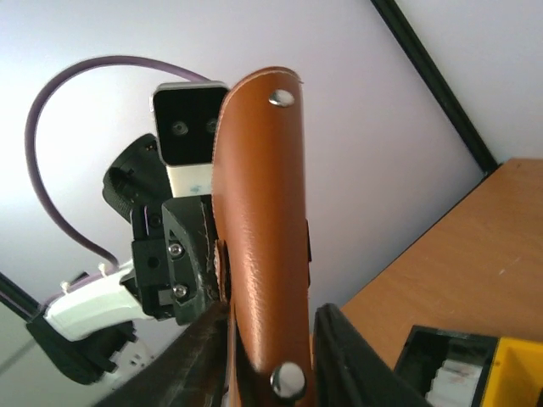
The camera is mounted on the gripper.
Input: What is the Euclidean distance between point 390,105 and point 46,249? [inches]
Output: Approximately 33.1 inches
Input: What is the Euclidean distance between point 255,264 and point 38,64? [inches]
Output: Approximately 30.2 inches
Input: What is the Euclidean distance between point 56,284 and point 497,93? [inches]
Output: Approximately 40.8 inches
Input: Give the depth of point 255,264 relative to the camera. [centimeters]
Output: Approximately 7.5 centimeters
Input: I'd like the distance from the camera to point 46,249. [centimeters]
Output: Approximately 71.0 centimeters
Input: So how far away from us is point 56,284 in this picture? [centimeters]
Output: Approximately 72.9 centimeters
